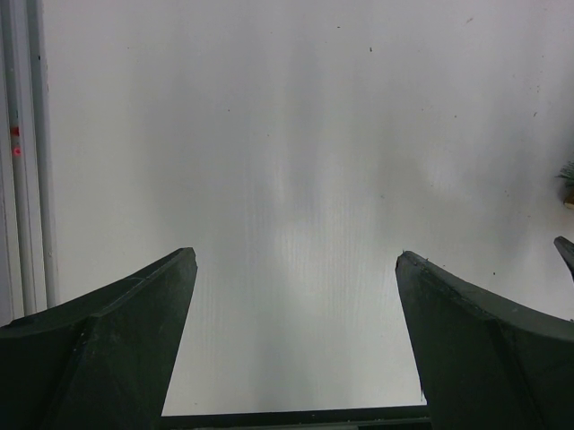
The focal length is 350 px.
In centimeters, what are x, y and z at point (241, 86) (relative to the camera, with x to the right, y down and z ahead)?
(-4.3, -11.2, 30.3)

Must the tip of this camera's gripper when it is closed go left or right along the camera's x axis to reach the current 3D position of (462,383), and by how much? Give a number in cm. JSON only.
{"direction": "right", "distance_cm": 4.3}

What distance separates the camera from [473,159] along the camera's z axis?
1.093 feet

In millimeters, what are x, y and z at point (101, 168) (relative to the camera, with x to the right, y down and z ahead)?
(-164, -40, 300)

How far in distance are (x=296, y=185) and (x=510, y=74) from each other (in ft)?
0.748

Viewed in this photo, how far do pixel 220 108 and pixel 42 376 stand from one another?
0.271 m

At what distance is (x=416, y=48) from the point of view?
1.030 ft

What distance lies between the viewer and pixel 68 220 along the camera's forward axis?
303mm

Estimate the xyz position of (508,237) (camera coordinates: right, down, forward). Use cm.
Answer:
(21.7, 2.2, 34.8)

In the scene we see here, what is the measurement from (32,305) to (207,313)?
6.10 inches

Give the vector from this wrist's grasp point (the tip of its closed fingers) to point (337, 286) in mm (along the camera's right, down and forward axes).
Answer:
(43, 49, 187)

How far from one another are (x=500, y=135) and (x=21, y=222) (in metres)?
0.444

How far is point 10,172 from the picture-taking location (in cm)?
29.4

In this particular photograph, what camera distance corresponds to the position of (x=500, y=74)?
0.325m

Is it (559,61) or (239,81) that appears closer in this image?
(239,81)

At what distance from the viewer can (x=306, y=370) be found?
345 millimetres

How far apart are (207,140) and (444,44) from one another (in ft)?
0.758

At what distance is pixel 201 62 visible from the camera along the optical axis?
297 millimetres

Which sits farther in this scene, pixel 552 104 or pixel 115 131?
pixel 552 104

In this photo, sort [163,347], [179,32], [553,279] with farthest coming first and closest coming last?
[553,279]
[179,32]
[163,347]

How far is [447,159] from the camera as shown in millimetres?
331

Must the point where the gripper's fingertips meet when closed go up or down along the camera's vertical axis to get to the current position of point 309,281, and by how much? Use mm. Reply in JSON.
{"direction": "down", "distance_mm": 44}

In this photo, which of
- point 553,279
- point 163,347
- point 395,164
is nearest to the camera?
point 163,347

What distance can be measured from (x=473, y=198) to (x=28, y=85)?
40.9 centimetres

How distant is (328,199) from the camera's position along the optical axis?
324mm

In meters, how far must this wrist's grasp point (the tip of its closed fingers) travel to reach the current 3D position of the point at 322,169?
0.183
